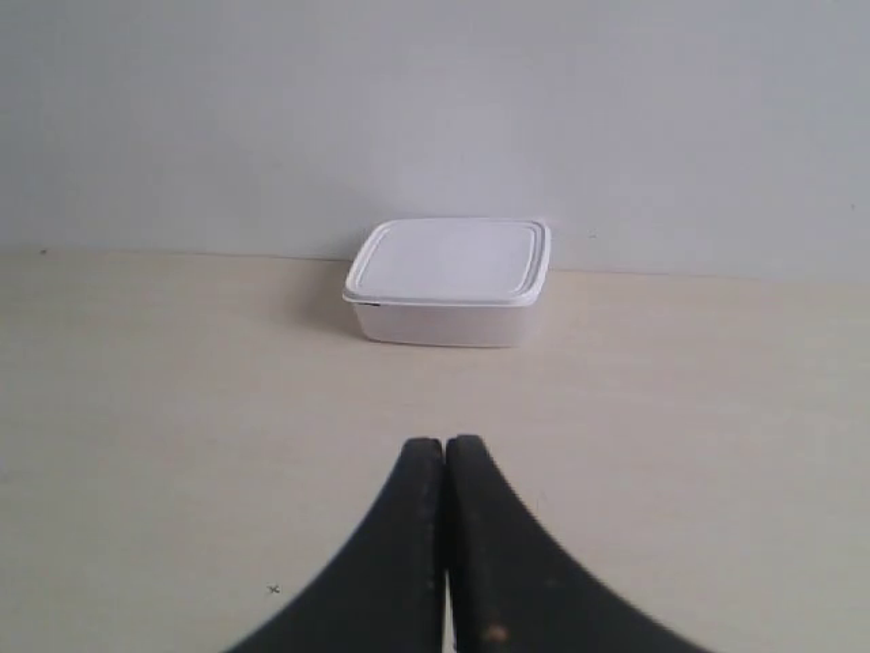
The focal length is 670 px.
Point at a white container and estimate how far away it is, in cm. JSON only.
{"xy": [451, 280], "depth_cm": 63.1}
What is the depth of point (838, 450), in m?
0.493
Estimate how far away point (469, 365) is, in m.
0.628
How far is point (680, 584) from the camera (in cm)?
43.4
